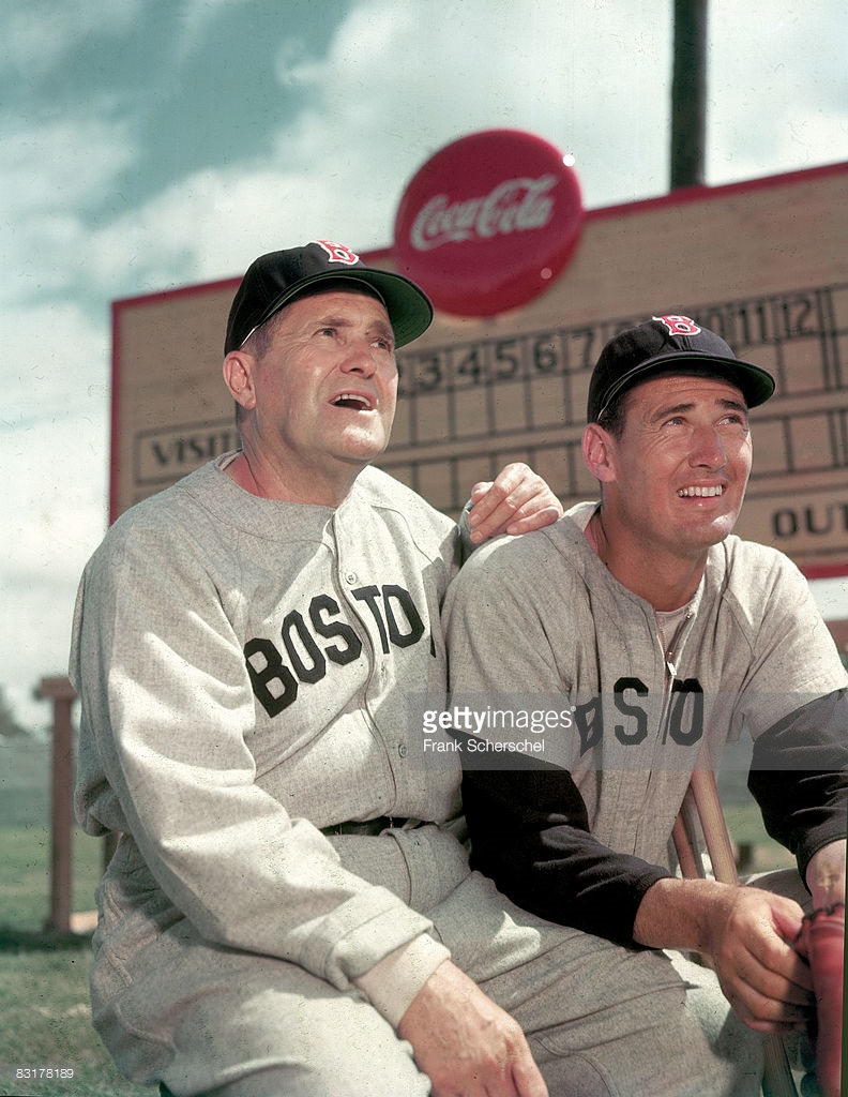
I need to know if the navy baseball cap at x=312, y=271 is closer than 4m to the camera.
A: No B: Yes
B: Yes
Depth to the black undershirt sleeve at x=551, y=851, please.
A: 3.35m B: 13.49m C: 6.72m D: 1.67m
D: 1.67m
What's the depth of the jersey sleeve cuff at x=400, y=976 in this frame?
A: 1.54m B: 2.66m
A: 1.54m
Taking depth into account, what's the distance between the jersey sleeve cuff at x=400, y=976 and the black undershirt sleeve at x=551, y=851?
A: 0.16m B: 0.23m
B: 0.23m
Depth estimate for the spot at x=603, y=737, please.
A: 1.12m B: 1.74m C: 0.72m
B: 1.74m
Looking at this photo, what's the depth of the spot at x=498, y=739?
A: 1.72m B: 3.46m
A: 1.72m
